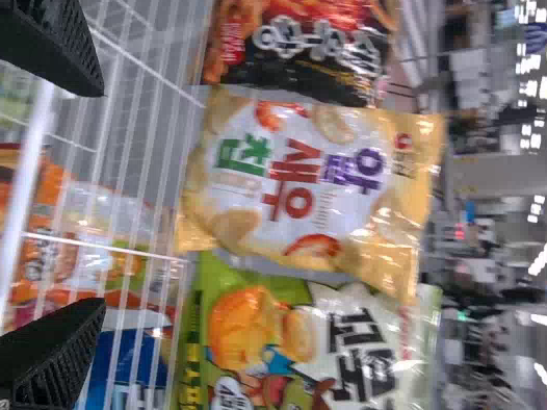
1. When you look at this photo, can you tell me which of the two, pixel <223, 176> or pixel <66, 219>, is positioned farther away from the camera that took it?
pixel <66, 219>
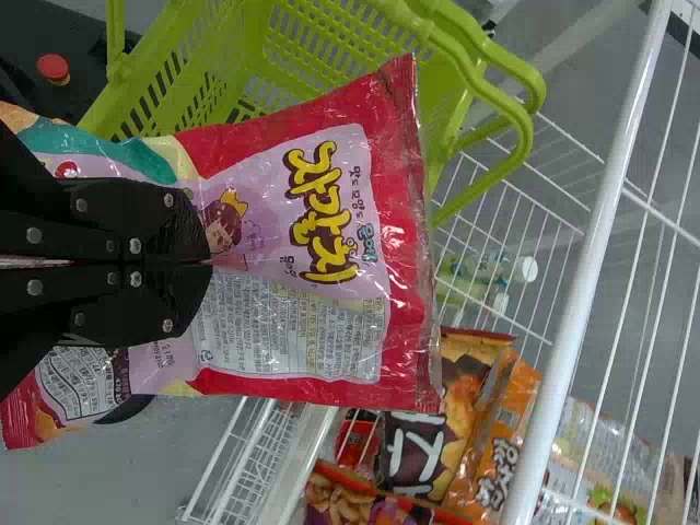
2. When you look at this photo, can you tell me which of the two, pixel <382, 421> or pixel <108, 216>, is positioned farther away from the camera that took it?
pixel <382, 421>
